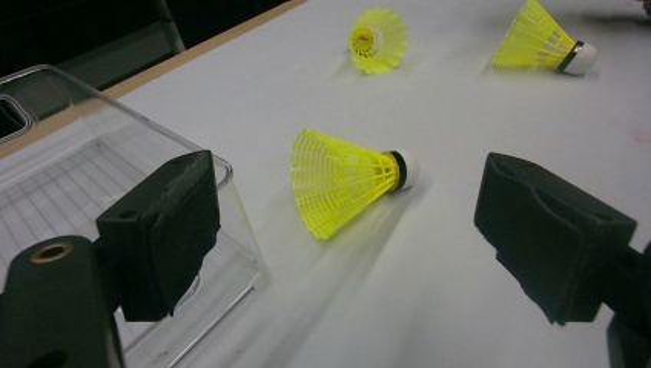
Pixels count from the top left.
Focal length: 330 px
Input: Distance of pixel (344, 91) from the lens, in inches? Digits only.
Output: 13.5
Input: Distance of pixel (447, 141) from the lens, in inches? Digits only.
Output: 10.4
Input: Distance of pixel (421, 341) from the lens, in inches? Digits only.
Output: 6.2
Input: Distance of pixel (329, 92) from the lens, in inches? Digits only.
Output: 13.6
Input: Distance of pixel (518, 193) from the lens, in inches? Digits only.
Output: 3.2
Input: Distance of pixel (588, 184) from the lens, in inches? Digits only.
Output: 8.5
